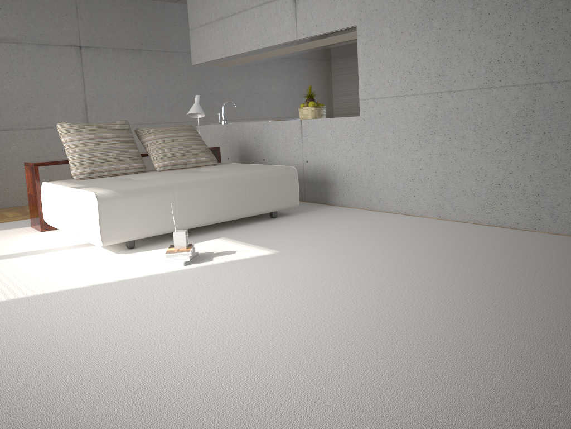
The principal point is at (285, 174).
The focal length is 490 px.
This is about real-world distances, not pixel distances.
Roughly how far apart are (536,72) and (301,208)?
2784 mm

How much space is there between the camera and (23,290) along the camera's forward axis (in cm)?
319

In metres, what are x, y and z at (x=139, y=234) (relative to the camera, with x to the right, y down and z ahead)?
(-1.22, 0.49, 4.11)

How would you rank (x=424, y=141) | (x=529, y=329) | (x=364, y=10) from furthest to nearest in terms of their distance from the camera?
(x=364, y=10), (x=424, y=141), (x=529, y=329)

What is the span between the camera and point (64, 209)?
4467mm

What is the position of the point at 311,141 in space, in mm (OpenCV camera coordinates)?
(311, -400, 5916)

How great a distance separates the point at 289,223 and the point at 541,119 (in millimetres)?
2384

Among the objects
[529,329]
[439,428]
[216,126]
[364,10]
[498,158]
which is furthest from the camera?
[216,126]

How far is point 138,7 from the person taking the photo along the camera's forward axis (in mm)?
8122

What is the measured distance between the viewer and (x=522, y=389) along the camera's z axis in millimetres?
1762

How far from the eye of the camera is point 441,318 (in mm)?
2411

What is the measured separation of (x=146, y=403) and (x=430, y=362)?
1111mm

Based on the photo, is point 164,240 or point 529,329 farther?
point 164,240

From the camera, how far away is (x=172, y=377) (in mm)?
1974

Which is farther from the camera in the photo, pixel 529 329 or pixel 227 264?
pixel 227 264

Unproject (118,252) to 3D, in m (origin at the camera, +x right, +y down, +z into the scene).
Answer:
(-1.37, 0.64, 4.06)

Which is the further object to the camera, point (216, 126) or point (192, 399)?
point (216, 126)

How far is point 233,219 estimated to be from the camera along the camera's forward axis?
4.76 m

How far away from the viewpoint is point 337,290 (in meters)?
2.88

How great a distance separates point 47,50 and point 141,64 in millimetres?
1462

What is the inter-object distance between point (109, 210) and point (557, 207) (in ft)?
11.6

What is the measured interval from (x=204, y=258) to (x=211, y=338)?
1448 mm

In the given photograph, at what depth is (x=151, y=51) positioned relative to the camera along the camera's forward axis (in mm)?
8310
